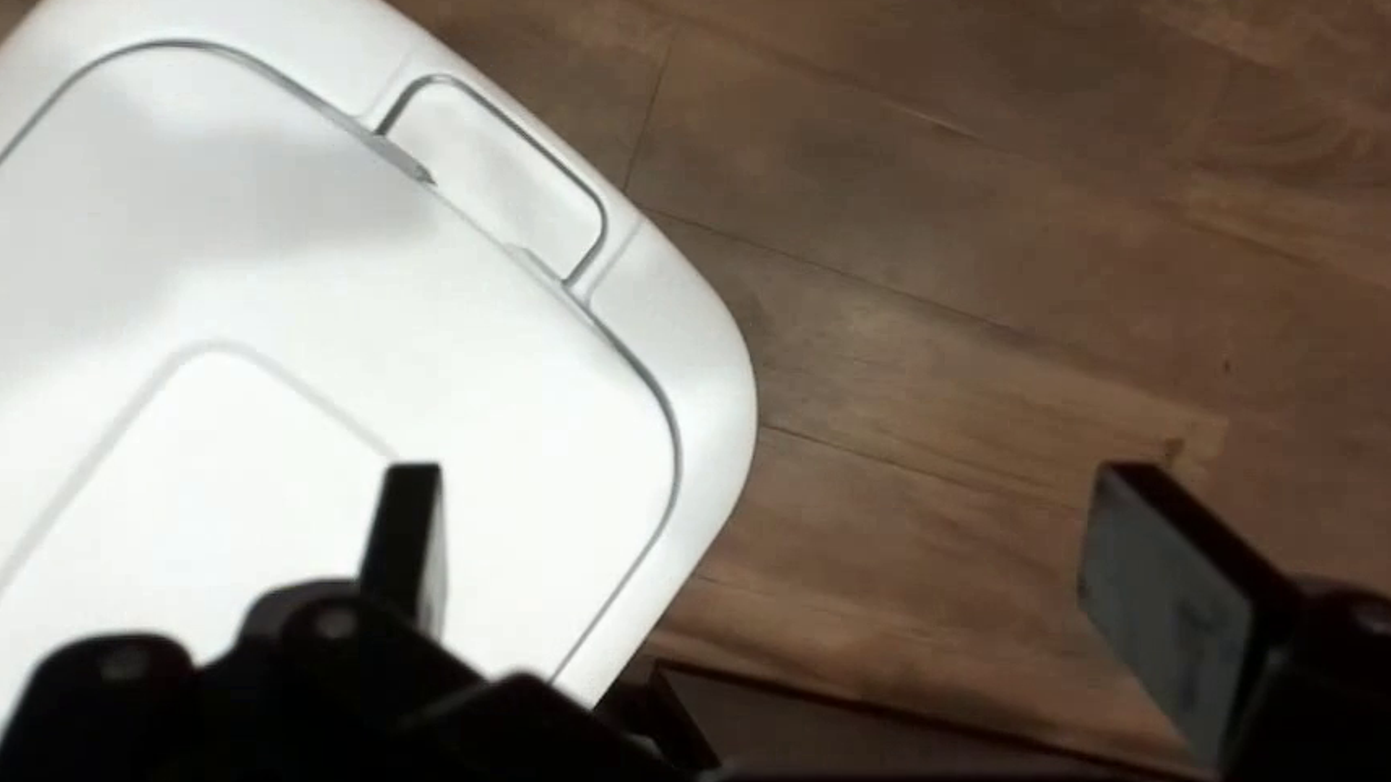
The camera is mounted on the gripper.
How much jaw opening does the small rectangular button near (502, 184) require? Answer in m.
Approximately 0.037 m
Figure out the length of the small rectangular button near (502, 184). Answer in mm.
Approximately 86 mm
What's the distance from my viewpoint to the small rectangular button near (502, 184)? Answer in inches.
Approximately 16.8 in
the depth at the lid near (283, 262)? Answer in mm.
Approximately 411 mm
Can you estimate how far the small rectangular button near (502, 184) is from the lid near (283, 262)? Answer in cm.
Approximately 8.2 cm
